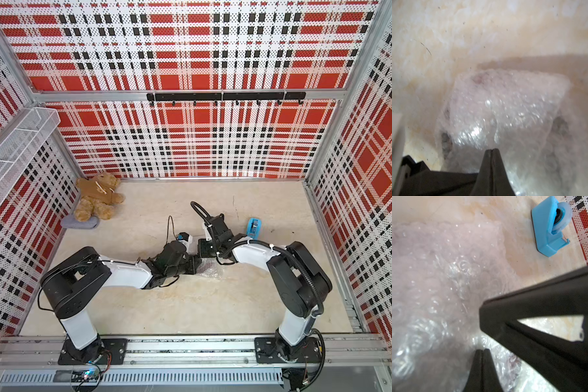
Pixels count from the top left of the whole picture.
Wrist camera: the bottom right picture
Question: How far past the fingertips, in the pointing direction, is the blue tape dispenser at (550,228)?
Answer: 177 millimeters

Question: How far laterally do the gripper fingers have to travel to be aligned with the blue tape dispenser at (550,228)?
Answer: right: 133 millimeters

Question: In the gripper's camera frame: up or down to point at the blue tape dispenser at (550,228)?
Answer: up

